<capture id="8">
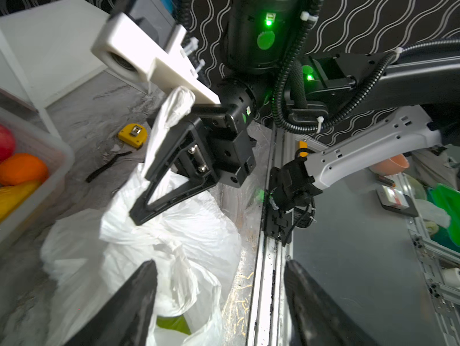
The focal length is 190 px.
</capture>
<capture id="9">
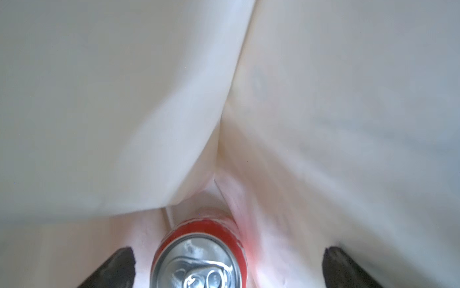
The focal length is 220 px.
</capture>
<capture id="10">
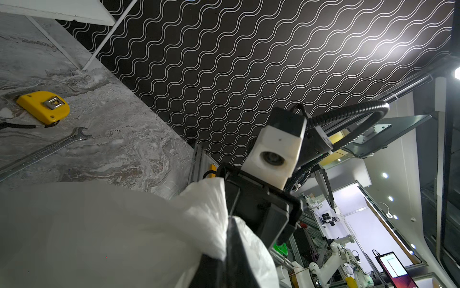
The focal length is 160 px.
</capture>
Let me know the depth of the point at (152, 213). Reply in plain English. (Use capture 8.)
Seen from the camera, the point at (152, 213) lies at a depth of 154 mm.
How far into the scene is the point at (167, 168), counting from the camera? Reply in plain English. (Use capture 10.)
The image puts the point at (167, 168) at a depth of 508 mm.
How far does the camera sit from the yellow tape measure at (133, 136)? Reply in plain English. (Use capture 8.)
Along the camera's viewing axis, the yellow tape measure at (133, 136) is 463 mm out.
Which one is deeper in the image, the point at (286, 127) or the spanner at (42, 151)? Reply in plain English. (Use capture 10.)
Looking at the spanner at (42, 151) and the point at (286, 127), the one further back is the spanner at (42, 151).
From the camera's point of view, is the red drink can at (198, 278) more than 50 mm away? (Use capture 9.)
yes
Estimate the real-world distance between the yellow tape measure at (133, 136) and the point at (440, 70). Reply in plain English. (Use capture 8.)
The yellow tape measure at (133, 136) and the point at (440, 70) sit about 532 mm from each other.
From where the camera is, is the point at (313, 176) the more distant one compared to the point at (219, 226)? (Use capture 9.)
no
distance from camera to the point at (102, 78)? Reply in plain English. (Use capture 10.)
Relative to the camera, the point at (102, 78) sits at a depth of 474 mm.
